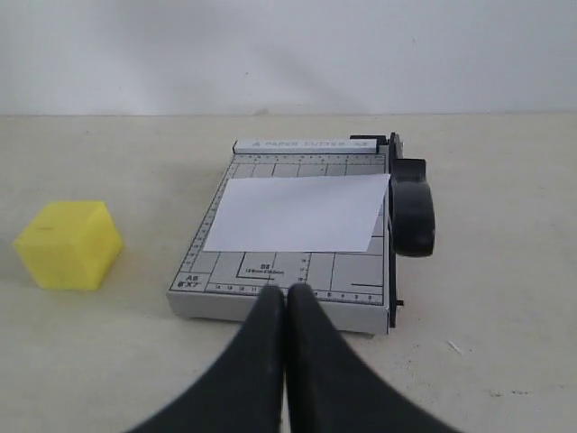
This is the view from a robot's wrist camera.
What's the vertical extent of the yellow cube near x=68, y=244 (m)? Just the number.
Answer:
0.063
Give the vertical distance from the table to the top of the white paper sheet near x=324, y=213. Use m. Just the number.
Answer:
0.043
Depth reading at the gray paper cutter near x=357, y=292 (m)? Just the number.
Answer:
0.342
